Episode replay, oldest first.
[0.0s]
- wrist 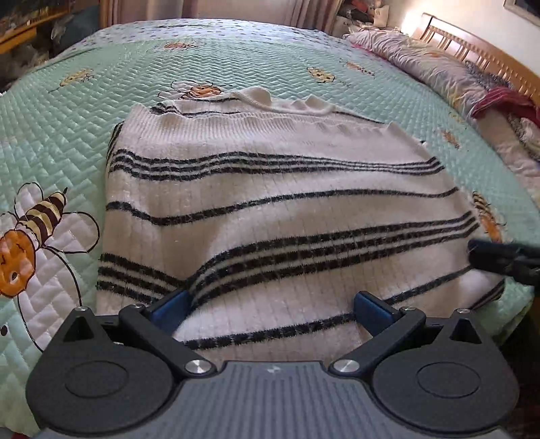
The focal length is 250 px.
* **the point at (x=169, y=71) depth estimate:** 39.1 centimetres
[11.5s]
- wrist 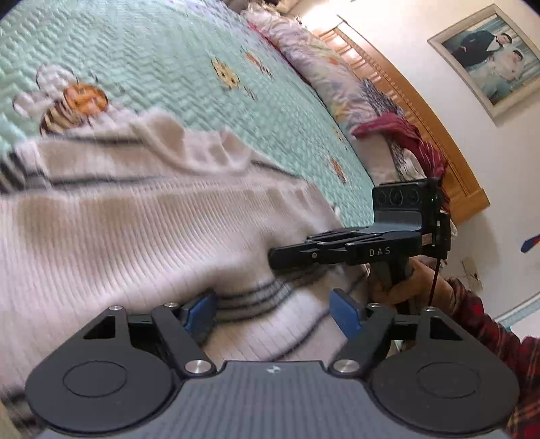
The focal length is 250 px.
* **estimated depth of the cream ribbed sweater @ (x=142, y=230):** 14.0 centimetres
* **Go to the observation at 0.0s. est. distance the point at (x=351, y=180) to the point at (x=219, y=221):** 11.4 centimetres
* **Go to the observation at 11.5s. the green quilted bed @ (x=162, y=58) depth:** 27.9 centimetres
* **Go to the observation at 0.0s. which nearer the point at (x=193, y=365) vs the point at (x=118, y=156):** the point at (x=193, y=365)
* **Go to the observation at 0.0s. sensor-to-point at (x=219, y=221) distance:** 16.0 centimetres
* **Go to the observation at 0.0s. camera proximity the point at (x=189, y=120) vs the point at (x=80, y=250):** the point at (x=80, y=250)
